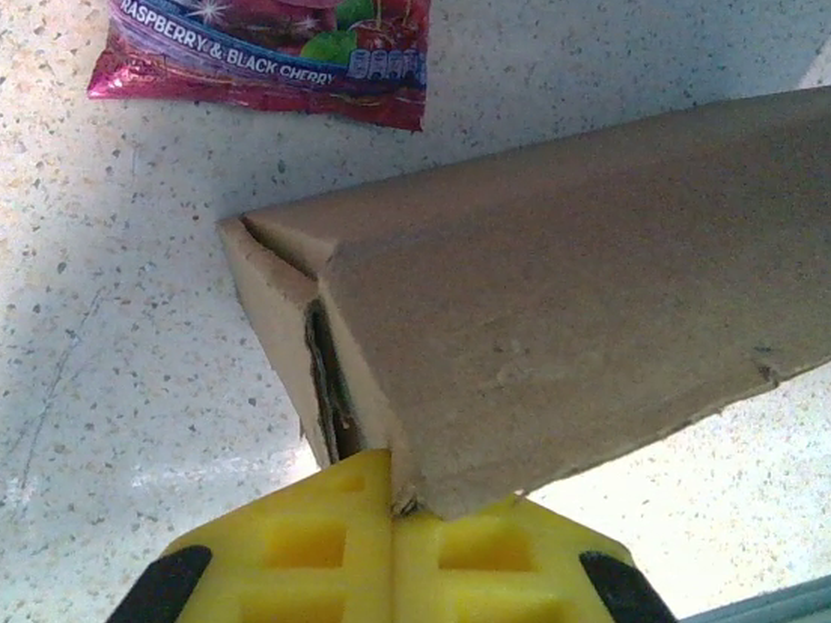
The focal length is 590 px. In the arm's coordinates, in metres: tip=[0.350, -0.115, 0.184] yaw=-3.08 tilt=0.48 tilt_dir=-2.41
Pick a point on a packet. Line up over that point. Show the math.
Packet: at (268, 2)
Going straight down, the gripper lands at: (249, 293)
Gap right in the image ≈ 0.008 m
Gap up in the image ≈ 0.106 m
Image right, in the arm's axes = (cos(yaw), sin(yaw)) = (cos(-3.08), sin(-3.08)) = (-0.998, -0.062)
Image up, in the arm's axes = (-sin(yaw), cos(yaw)) = (0.062, -0.998)
Move = gap right × image right + gap up × image up = 0.008 × (-0.998, -0.062) + 0.106 × (0.062, -0.998) = (-0.001, -0.106) m
New position = tip + move = (0.350, -0.115) + (-0.001, -0.106) = (0.349, -0.221) m
Length of the move = √((-0.001)² + (-0.106)²) = 0.106 m
Lined up before moving (within 0.02 m)? 0.106 ≥ 0.02, so no
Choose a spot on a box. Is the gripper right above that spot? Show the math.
Box: at (566, 321)
Going straight down, the gripper lands at: (249, 293)
Gap right in the image ≈ 0.030 m
Gap up in the image ≈ 0.025 m (measured in the arm's xy plane; from this camera angle, the point appears below the landing spot)
Image right, in the arm's axes = (cos(yaw), sin(yaw)) = (cos(-3.08), sin(-3.08)) = (-0.998, -0.062)
Image up, in the arm's axes = (-sin(yaw), cos(yaw)) = (0.062, -0.998)
Move = gap right × image right + gap up × image up = 0.030 × (-0.998, -0.062) + 0.025 × (0.062, -0.998) = (-0.028, -0.027) m
New position = tip + move = (0.350, -0.115) + (-0.028, -0.027) = (0.322, -0.142) m
Length of the move = √((-0.028)² + (-0.027)²) = 0.039 m
Lined up (within 0.02 m)? 0.039 ≥ 0.02, so no
